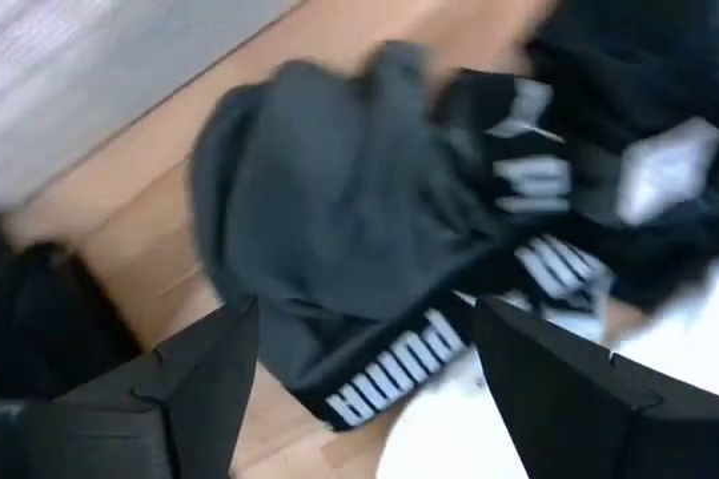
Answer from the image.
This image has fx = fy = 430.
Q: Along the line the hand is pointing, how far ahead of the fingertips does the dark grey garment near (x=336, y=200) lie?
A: The dark grey garment near (x=336, y=200): 3.8 inches.
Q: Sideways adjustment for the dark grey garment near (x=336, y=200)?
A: Looks like 0.2 inches to the left.
